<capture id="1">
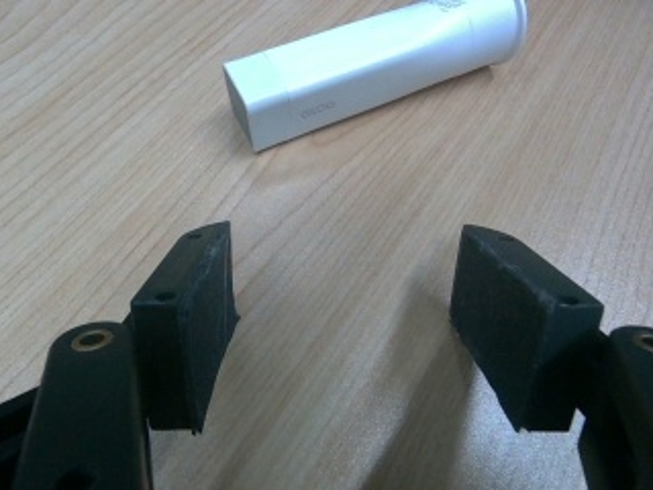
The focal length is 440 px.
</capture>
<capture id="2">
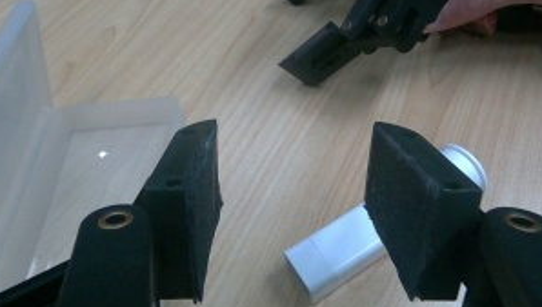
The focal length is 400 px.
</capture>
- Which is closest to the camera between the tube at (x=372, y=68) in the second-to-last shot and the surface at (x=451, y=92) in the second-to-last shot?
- The tube at (x=372, y=68) in the second-to-last shot
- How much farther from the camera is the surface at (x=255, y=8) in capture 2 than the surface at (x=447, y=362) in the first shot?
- 0.178 m
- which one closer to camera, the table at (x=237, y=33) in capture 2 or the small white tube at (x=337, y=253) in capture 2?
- The small white tube
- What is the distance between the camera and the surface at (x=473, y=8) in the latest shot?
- 0.195 m
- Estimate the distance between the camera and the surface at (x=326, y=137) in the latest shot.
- 0.211 m
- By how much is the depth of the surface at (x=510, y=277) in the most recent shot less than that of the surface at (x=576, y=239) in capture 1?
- 0.061 m
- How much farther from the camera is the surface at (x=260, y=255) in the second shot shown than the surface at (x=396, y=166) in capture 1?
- 0.046 m
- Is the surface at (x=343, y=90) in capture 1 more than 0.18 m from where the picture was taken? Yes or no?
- No
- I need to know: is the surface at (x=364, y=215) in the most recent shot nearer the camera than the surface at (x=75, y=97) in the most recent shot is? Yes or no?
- Yes
